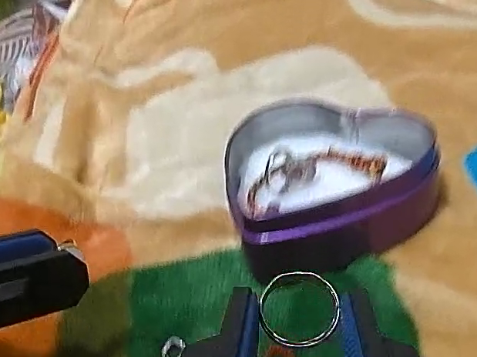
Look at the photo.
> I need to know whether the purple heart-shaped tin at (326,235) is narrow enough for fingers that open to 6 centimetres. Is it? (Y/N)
N
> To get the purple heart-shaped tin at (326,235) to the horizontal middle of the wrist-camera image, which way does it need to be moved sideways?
left
